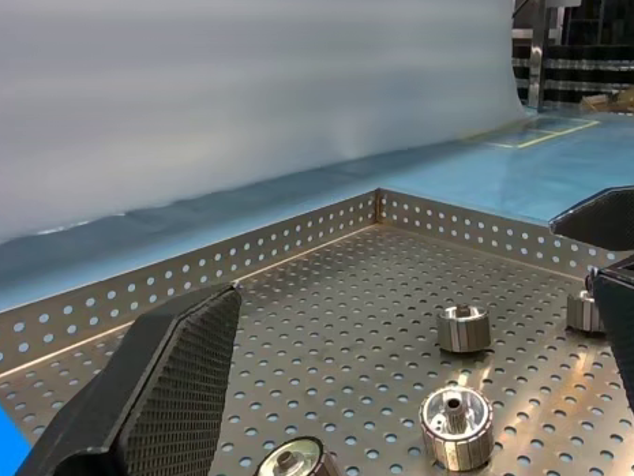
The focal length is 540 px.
[request] Estimate the shiny metal roller seen at (462, 325)'s real width, not how big it looks in the image. [centimetres] Tell me briefly.
[reply] I'd say 3.4 centimetres.
[request] how far away is the shiny metal roller seen at (462, 325) from the camera in this shot
[centimetres] Tell me briefly.
[reply] It's roughly 34.5 centimetres from the lens.
